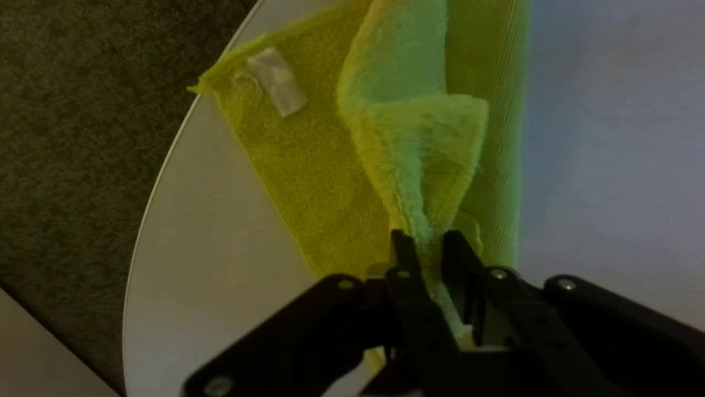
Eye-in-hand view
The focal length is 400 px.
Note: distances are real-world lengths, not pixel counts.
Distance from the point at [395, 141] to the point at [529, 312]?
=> It comes to 8.1 centimeters.
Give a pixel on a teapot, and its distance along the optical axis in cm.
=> There isn't a teapot in this view.
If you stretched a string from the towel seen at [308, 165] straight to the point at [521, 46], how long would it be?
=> It's about 13.9 centimeters.
